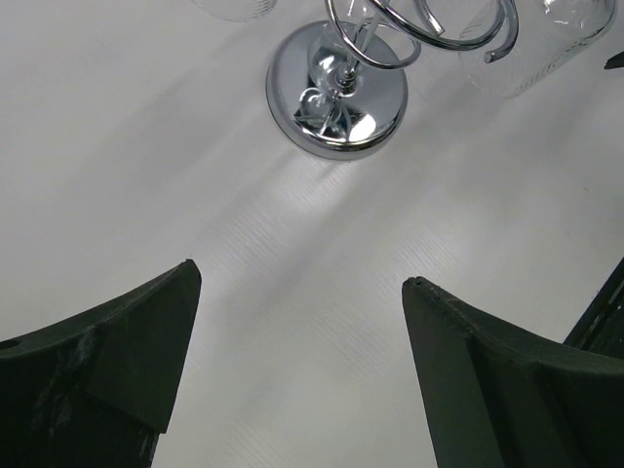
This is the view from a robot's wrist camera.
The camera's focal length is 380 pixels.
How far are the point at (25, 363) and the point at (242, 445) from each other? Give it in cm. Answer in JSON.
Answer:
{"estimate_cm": 31.2}
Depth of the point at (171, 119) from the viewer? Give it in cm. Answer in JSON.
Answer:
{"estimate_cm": 36.2}
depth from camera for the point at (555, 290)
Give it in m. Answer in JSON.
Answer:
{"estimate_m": 0.416}
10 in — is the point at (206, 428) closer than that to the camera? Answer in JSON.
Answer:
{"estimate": false}
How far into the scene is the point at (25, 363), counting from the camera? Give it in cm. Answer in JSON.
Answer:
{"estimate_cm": 6.4}
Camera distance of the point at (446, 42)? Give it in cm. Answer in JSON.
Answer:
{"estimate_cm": 18.8}
